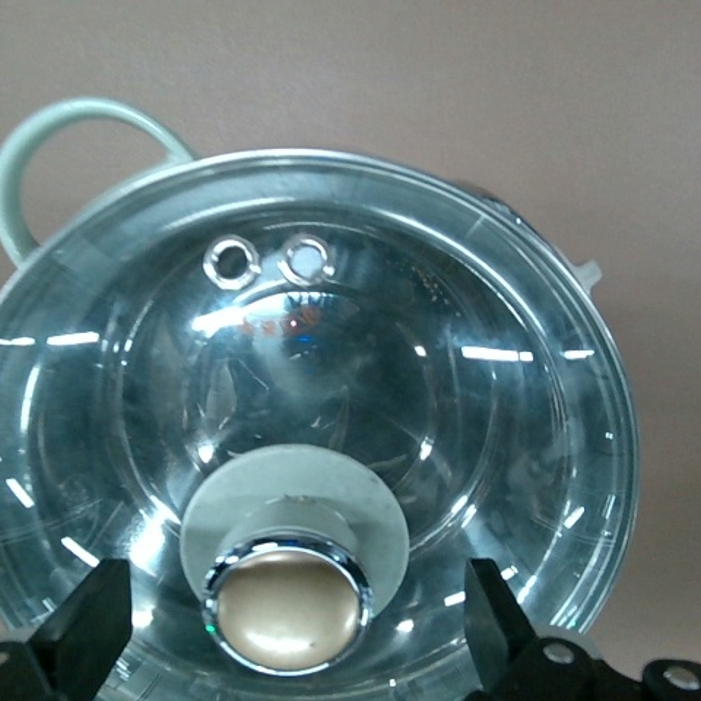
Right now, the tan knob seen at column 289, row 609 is 0.020 m from the gripper tips.
